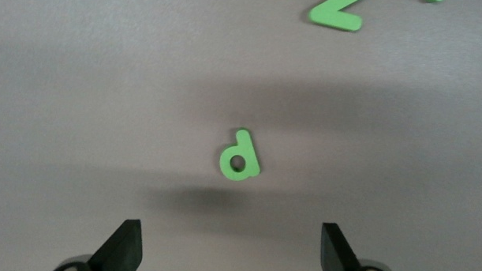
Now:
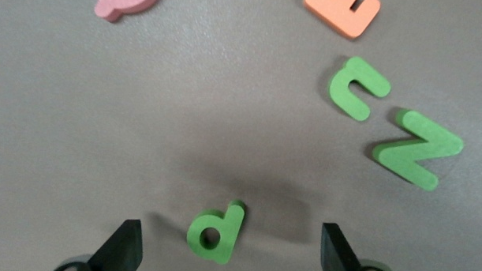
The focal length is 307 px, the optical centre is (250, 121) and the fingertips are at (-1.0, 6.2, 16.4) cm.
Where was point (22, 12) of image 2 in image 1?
out of view
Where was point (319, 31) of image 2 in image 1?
out of view
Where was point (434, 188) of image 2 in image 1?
[360, 26]
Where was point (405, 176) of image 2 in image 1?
[336, 25]
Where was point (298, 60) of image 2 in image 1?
out of view
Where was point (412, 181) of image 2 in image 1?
[342, 27]
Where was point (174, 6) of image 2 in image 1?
out of view
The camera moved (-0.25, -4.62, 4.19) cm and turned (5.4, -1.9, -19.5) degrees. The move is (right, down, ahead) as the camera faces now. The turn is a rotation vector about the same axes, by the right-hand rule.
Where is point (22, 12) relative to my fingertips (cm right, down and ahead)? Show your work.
Same point in image 1: out of view, so can't triangulate
Estimated depth ≈ 15.0 cm
Right of the camera ≈ -11.3 cm
Down from the camera ≈ -5.4 cm
From the fingertips = (right, down, depth) - fingertips = (-11.3, -5.4, 15.0) - (-1.0, 6.2, 16.4) = (-10.3, -11.6, -1.4) cm
Between the fingers? no
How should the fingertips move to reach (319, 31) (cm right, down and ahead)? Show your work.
Same point in image 1: out of view, so can't triangulate
Estimated depth ≈ 14.7 cm
Right of the camera = (x - centre x) × depth / focal length = (319 - 250) × 14.7 / 307 = 3.3 cm
Down from the camera = (y - centre y) × depth / focal length = (31 - 121) × 14.7 / 307 = -4.3 cm
From the fingertips = (right, down, depth) - fingertips = (3.3, -4.3, 14.7) - (-1.0, 6.2, 16.4) = (4.3, -10.5, -1.7) cm
Between the fingers? no
